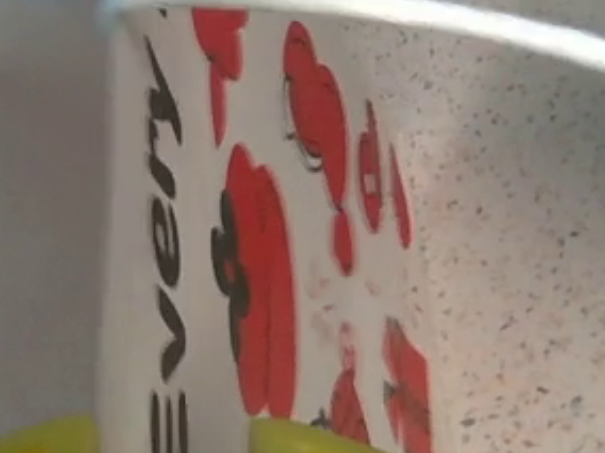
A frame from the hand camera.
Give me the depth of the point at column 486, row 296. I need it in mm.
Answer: Close to 341 millimetres.
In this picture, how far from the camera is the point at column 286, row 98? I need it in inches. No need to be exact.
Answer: Roughly 8 inches from the viewpoint.
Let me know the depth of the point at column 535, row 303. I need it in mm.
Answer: It's roughly 336 millimetres from the lens.
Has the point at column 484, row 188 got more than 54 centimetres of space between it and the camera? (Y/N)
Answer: N
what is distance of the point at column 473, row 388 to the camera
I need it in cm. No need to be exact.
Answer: Approximately 34 centimetres.
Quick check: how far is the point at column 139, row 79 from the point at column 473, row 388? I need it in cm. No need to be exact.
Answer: They're about 25 centimetres apart.
